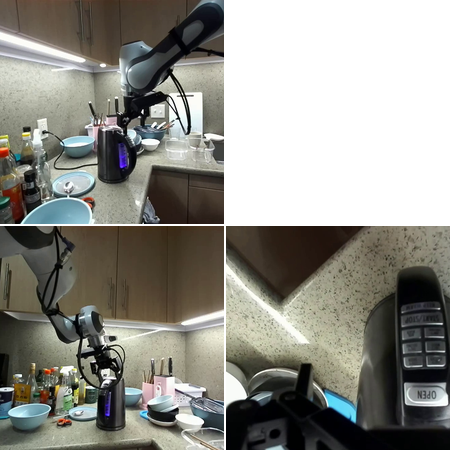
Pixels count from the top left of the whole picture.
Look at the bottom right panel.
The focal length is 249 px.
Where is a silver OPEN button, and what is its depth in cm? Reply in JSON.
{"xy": [427, 394], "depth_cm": 17.9}
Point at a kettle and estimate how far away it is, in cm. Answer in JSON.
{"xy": [377, 362], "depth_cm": 28.5}
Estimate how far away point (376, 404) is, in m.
0.240
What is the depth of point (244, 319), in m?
0.462
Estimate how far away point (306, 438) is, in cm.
9.7
